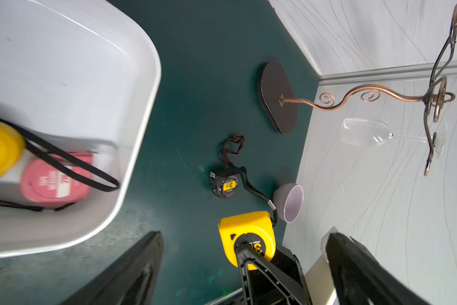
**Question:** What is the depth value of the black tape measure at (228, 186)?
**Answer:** 374mm

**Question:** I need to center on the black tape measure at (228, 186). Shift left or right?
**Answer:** left

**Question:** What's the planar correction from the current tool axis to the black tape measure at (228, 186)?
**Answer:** 38mm to the left, 155mm down

